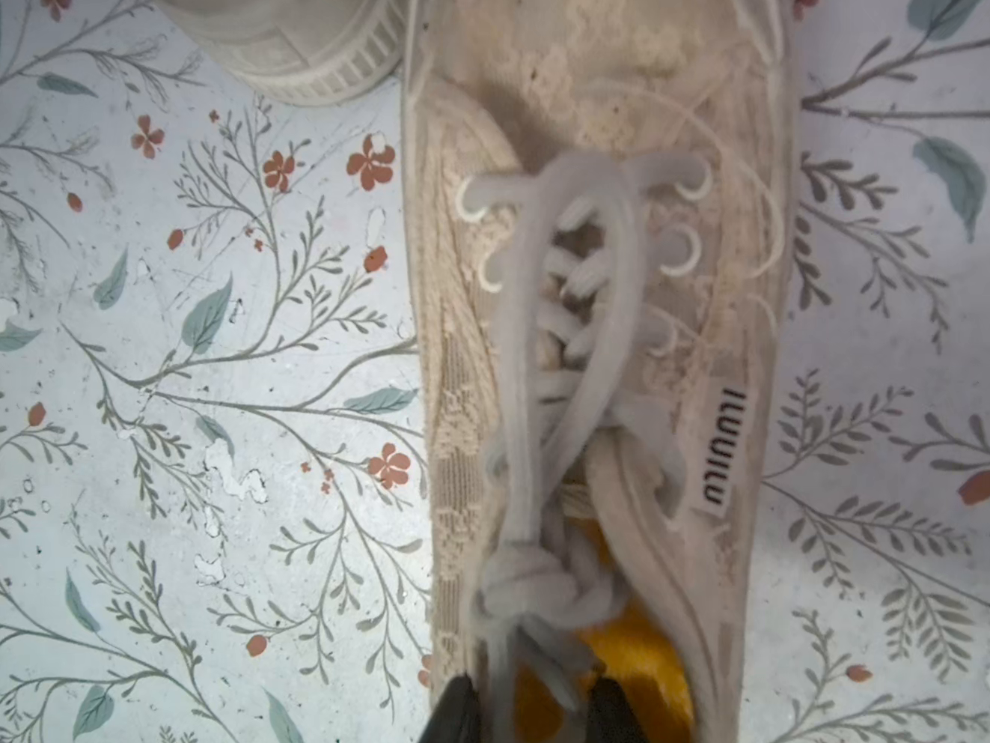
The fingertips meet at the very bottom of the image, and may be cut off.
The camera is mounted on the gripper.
> To aim at the shoe near (x=601, y=109), where should the TCP go, across and up or down?
right: 1.4 cm, then up: 9.6 cm
> If we only count the gripper's forward direction, how far is the shoe near (x=601, y=109) from the fingertips?
~6.3 cm
